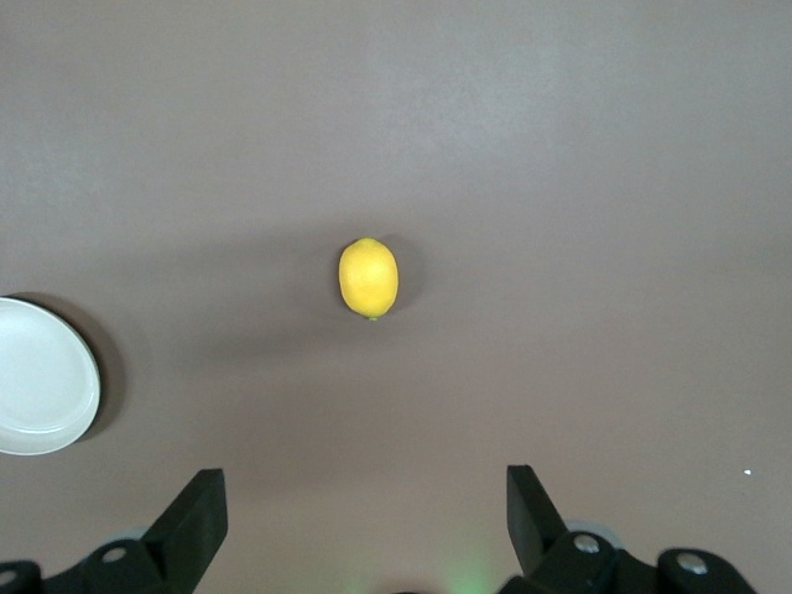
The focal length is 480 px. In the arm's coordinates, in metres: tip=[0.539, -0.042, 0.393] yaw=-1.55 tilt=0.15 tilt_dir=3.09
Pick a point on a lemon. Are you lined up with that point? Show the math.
Lemon: at (366, 266)
Spot straight below the gripper: (388, 268)
Error right in the image ~ -0.023 m
Error up in the image ~ 0.002 m
Image right, in the arm's axes = (cos(yaw), sin(yaw)) = (cos(-1.55), sin(-1.55)) = (0.021, -1.000)
Image up, in the arm's axes = (-sin(yaw), cos(yaw)) = (1.000, 0.021)
Move = error right * image right + error up * image up = -0.023 * (0.021, -1.000) + 0.002 * (1.000, 0.021) = (0.002, 0.023) m
New position = tip + move = (0.539, -0.042) + (0.002, 0.023) = (0.541, -0.019) m
Length of the move = sqrt(0.002**2 + 0.023**2) = 0.023 m
Lined up (within 0.02 m)? 0.023 >= 0.02, so no
